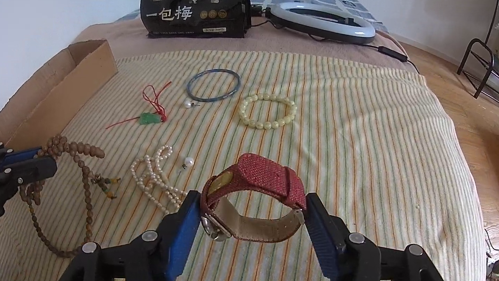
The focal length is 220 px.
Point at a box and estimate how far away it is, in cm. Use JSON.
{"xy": [90, 69], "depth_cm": 25.0}
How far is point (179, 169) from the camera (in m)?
0.19
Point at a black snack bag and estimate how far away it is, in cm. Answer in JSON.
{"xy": [197, 1], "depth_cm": 35.1}
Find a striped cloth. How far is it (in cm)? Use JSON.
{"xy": [371, 142], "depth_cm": 20.5}
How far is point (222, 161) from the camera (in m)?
0.20
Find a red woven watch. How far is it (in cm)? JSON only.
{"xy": [253, 172], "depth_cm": 9.6}
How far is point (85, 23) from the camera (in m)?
0.53
